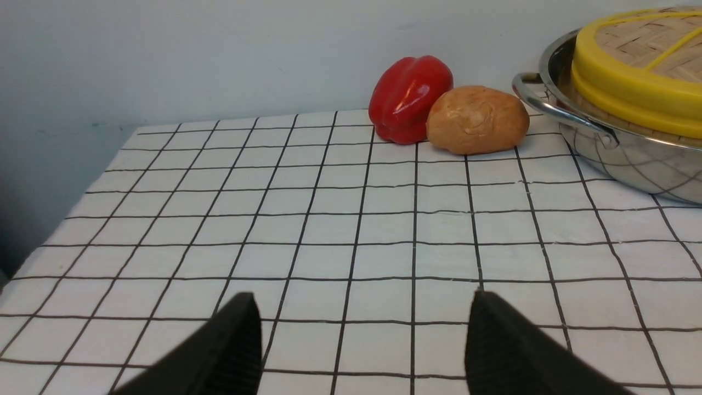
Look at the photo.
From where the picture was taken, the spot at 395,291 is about 35.8 centimetres away.
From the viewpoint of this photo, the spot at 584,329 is 31.0 centimetres away.
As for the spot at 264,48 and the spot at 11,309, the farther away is the spot at 264,48.
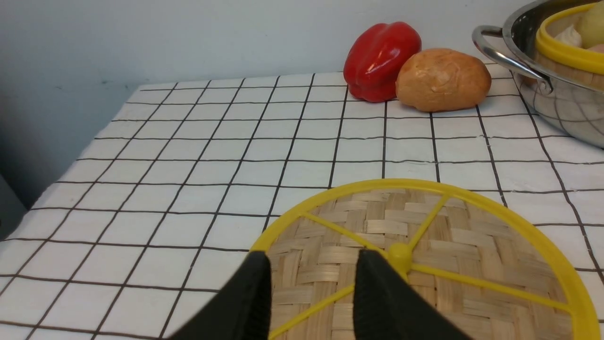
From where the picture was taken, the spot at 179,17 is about 56.1 centimetres away.
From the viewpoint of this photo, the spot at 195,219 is 37.9 centimetres away.
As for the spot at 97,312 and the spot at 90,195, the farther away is the spot at 90,195.
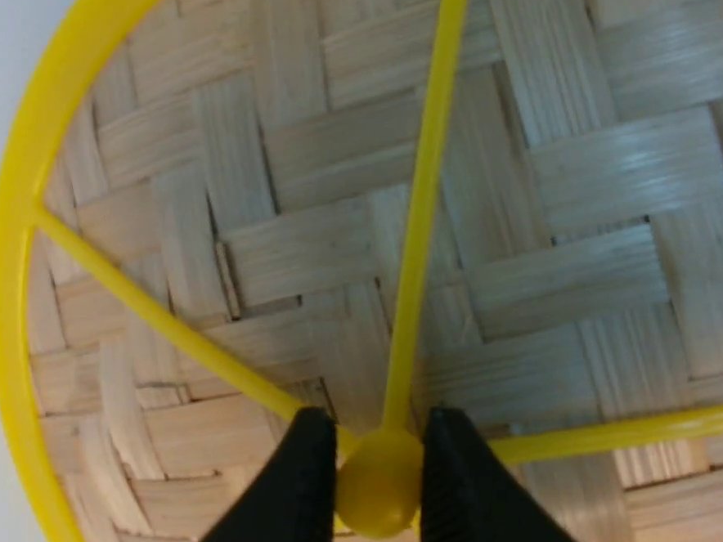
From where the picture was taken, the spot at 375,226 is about 13.3 centimetres away.
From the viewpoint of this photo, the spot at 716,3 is 11.1 centimetres away.
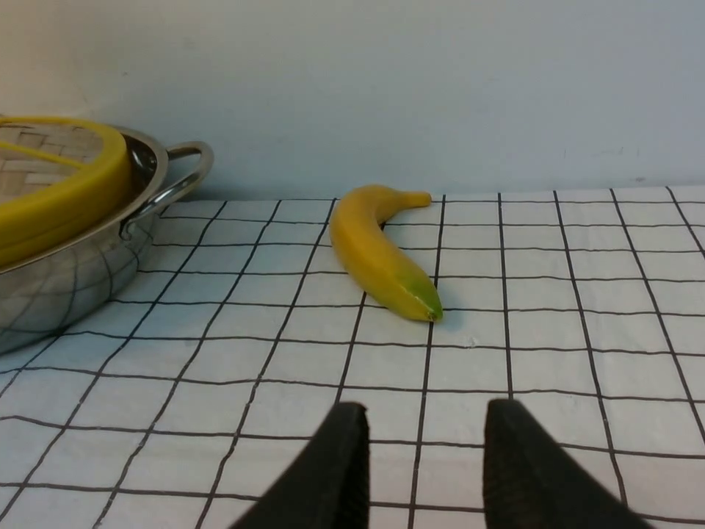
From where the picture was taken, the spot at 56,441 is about 37.3 centimetres away.
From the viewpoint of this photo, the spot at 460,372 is 38.6 centimetres away.
